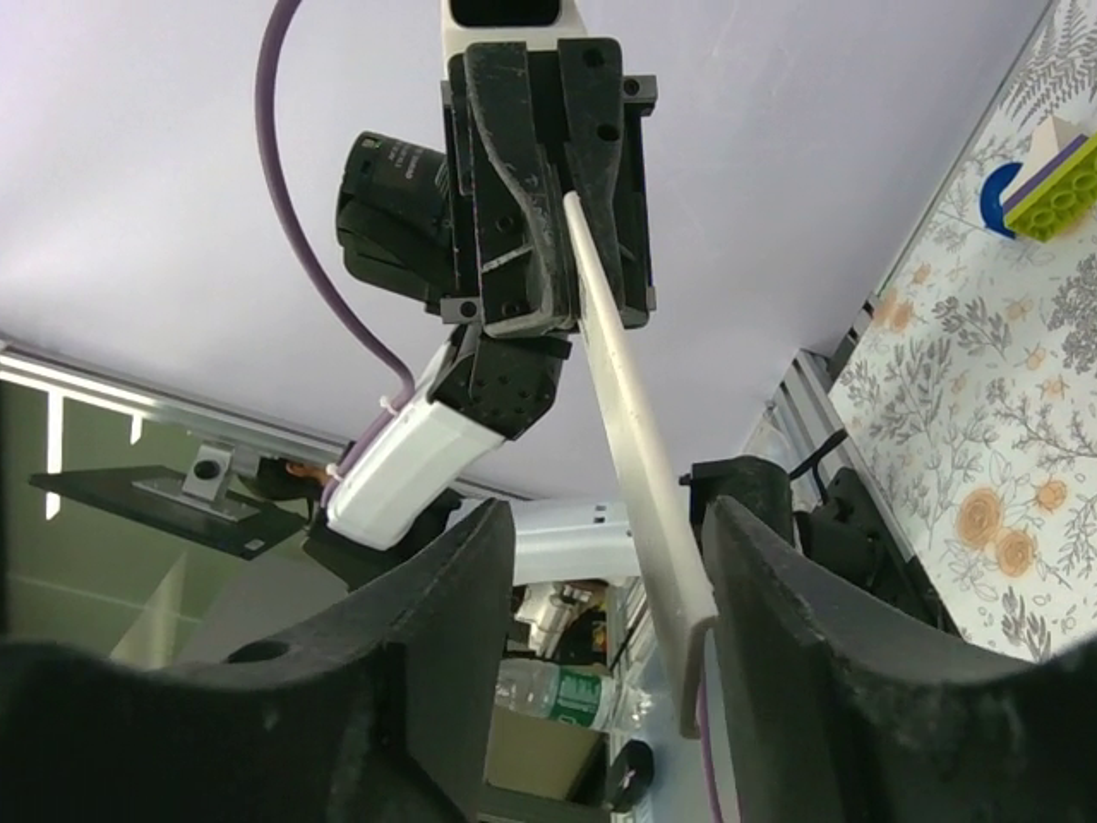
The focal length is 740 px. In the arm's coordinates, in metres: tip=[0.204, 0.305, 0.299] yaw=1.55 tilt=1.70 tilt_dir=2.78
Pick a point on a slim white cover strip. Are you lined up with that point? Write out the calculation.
Slim white cover strip: at (683, 578)
Spot straight below the gripper: right of the picture
Offset right in the picture: about 0.014 m (measured in the arm's xy plane; from this camera angle, the point appears left of the landing spot)
Offset up in the picture: about -0.031 m
Picture right, in the arm's axes = (cos(yaw), sin(yaw)) = (cos(1.55), sin(1.55)) = (0.021, 1.000)
Picture up, in the arm's axes = (-sin(yaw), cos(yaw)) = (-1.000, 0.021)
Move = offset right * picture right + offset up * picture up = 0.014 * (0.021, 1.000) + (-0.031) * (-1.000, 0.021) = (0.031, 0.013) m
Goal = tip + move = (0.204, 0.305) + (0.031, 0.013) = (0.235, 0.318) m
Length of the move = sqrt(0.031^2 + 0.013^2) = 0.034 m
Lined up (within 0.02 m)? 0.034 >= 0.02, so no
